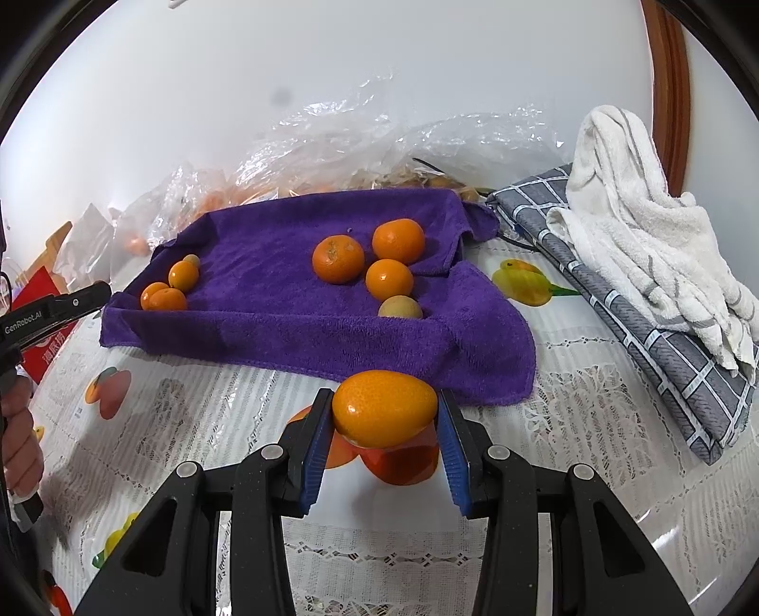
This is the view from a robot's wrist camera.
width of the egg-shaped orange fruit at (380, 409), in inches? 1.6
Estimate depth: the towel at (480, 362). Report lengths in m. 0.141
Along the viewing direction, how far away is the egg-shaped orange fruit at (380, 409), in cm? 10.2
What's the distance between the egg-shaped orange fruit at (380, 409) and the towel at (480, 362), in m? 0.064
